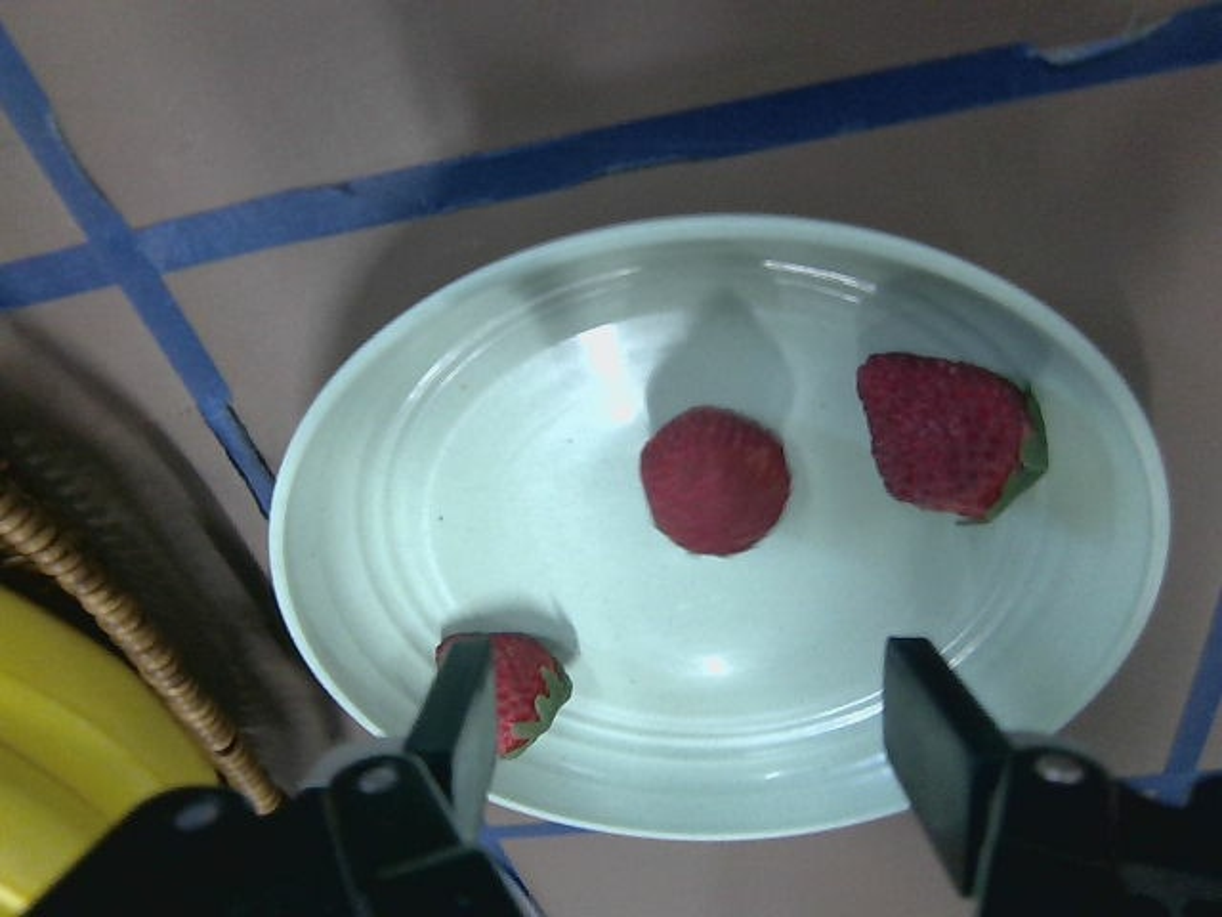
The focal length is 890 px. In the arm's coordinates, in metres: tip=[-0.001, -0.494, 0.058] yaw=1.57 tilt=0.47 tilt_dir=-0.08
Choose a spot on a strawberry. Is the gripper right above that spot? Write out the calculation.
Strawberry: pixel (957, 430)
Spot straight below the gripper: (688, 499)
Gap right in the image ≈ 0.050 m
Gap up in the image ≈ 0.028 m
Image right, in the arm's axes = (cos(yaw), sin(yaw)) = (cos(1.57), sin(1.57)) = (0.001, 1.000)
Image up, in the arm's axes = (-sin(yaw), cos(yaw)) = (-1.000, 0.001)
Move = gap right * image right + gap up * image up = 0.050 * (0.001, 1.000) + 0.028 * (-1.000, 0.001) = (-0.028, 0.050) m
New position = tip + move = (-0.001, -0.494) + (-0.028, 0.050) = (-0.029, -0.444) m
Distance to move = sqrt((-0.028)^2 + 0.050^2) = 0.057 m
Lined up (within 0.02 m)? 0.057 >= 0.02, so no
